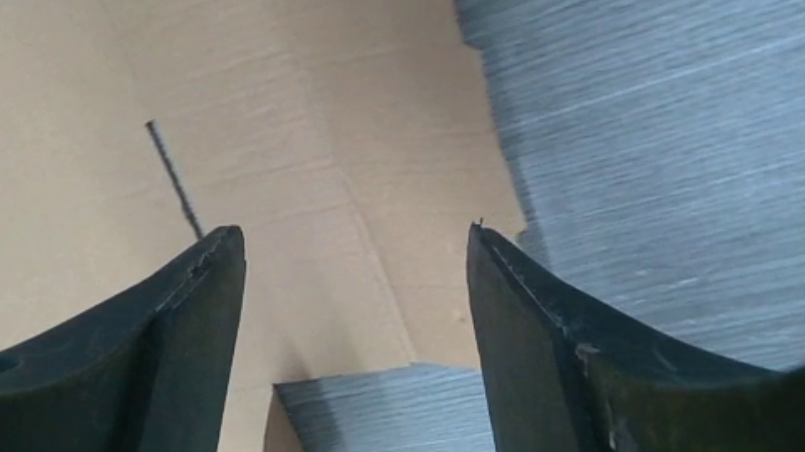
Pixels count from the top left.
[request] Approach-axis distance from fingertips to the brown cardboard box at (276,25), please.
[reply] About 91 mm along the axis.
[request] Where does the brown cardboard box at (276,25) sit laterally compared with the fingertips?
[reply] It's 25 mm to the left.
